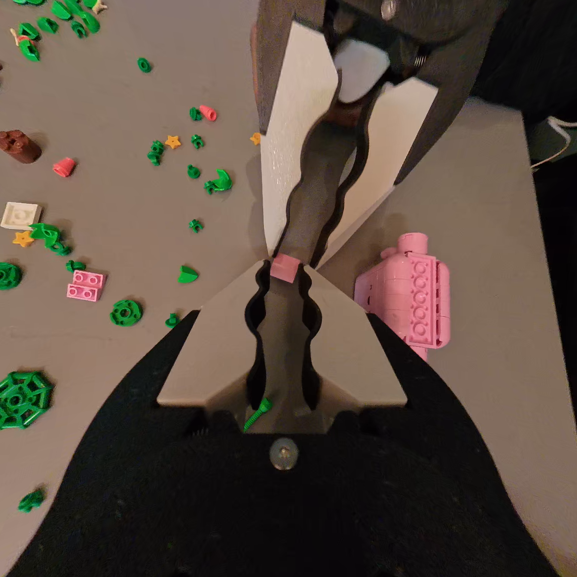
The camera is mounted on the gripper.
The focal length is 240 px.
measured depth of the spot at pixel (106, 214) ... 6.2 inches
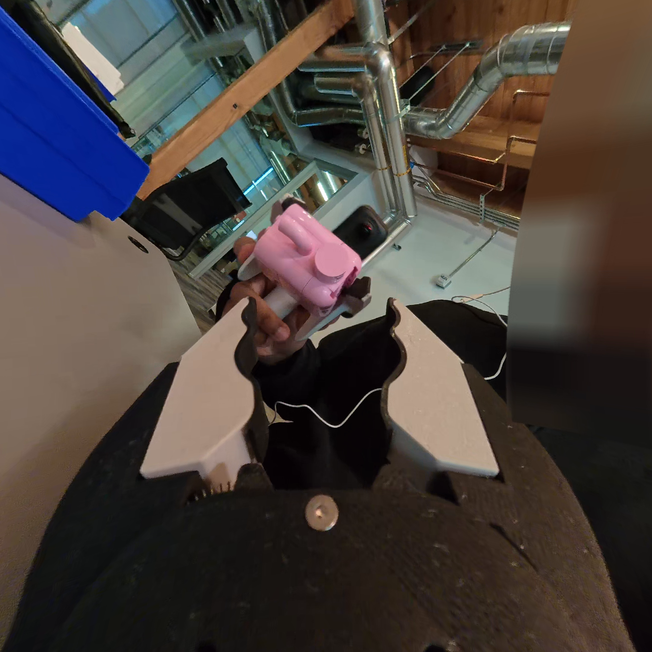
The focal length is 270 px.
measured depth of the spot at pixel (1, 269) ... 6.7 inches
